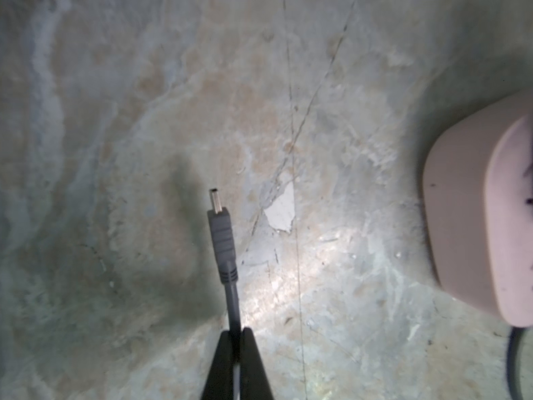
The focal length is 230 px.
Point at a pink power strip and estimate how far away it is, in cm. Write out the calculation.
Location: (498, 254)
Endpoints: (494, 104), (494, 314)
Apparent size = 314 - 104 = 210 px
Physical size ≈ 9.3 cm
Distance = focal length · physical size / apparent size = 230 · 9.3 / 210 = 10.2 cm
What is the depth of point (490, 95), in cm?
11.5
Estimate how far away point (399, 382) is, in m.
0.139
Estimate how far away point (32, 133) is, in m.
0.081
